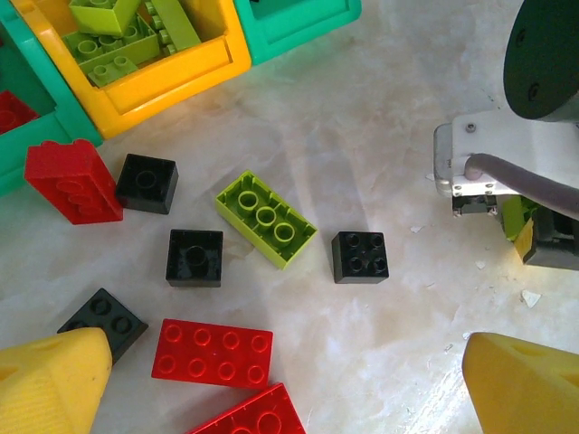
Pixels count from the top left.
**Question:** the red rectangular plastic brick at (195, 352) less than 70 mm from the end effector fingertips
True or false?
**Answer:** false

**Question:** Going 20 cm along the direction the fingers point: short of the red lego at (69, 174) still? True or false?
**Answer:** false

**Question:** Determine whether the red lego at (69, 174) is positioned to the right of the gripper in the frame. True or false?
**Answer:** false

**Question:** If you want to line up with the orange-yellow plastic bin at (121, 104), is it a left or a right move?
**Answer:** left

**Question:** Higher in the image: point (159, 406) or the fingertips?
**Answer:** the fingertips

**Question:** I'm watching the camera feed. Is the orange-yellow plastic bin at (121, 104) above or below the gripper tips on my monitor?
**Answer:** above

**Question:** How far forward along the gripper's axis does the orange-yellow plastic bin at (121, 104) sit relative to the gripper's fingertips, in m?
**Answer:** about 0.167 m

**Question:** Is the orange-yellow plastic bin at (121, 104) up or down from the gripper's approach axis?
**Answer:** up

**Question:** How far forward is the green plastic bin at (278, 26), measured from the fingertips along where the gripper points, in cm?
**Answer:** about 24.0 cm

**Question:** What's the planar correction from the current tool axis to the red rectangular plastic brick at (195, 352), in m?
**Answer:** 0.050 m left and 0.080 m down

